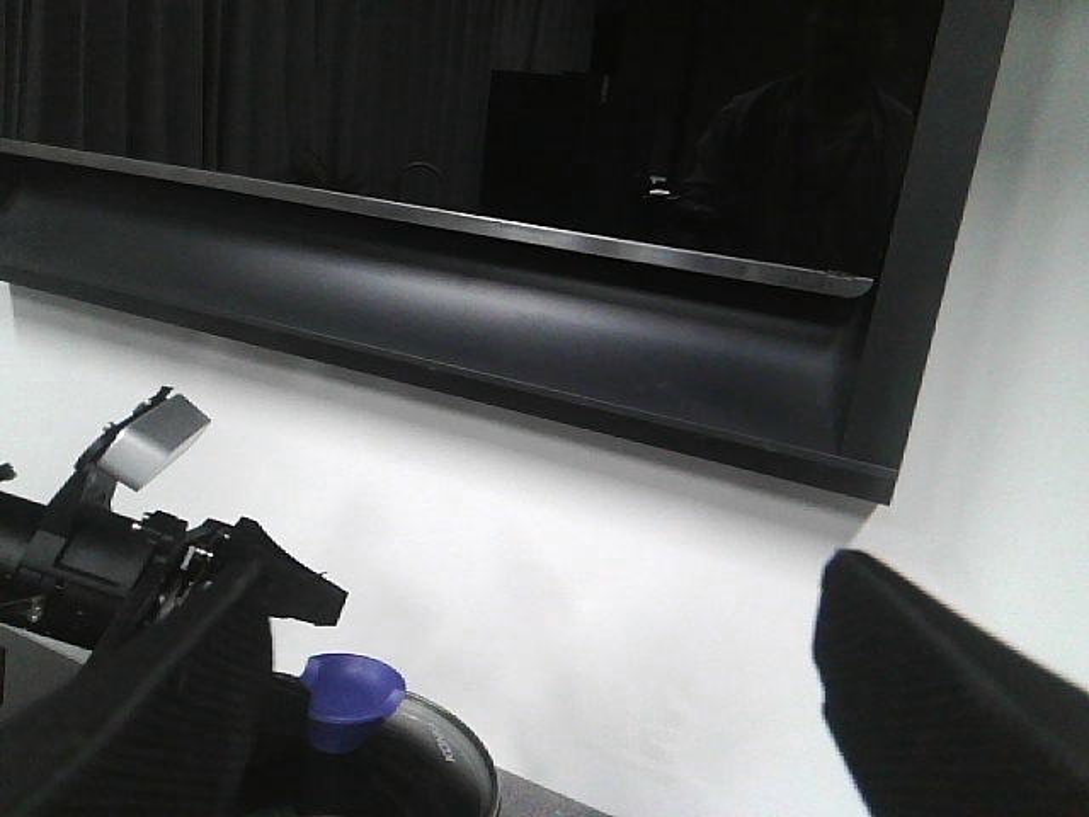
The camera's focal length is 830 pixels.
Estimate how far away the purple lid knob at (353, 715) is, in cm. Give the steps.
Physical size ≈ 4.7 cm
Edges: (353, 654), (353, 749)
Size in pixels = 749 - 654 = 95 px
Depth = focal length · physical size / size in pixels = 830 · 4.7 / 95 = 41.1 cm
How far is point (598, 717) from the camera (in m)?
0.66
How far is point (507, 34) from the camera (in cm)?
58.6
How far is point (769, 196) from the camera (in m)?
0.53
